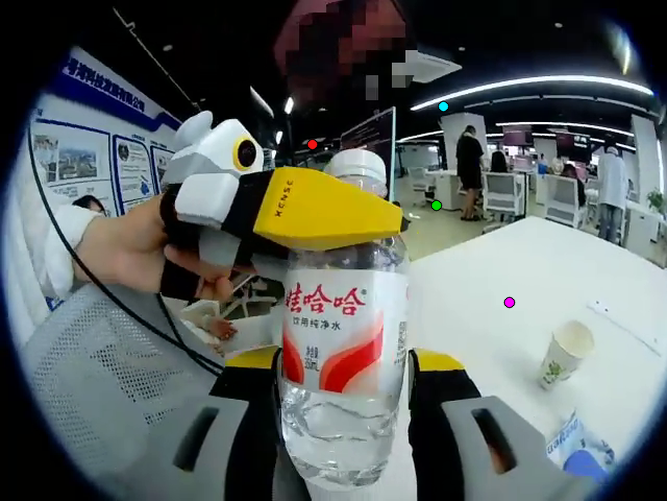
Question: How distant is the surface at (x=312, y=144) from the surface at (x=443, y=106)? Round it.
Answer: 3.5 metres

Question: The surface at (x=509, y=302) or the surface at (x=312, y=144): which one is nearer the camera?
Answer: the surface at (x=509, y=302)

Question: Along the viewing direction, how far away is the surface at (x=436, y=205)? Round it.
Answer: 4.3 metres

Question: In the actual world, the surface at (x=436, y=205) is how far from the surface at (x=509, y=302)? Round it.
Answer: 4.5 metres

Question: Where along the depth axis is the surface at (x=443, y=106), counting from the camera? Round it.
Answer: 4.2 metres

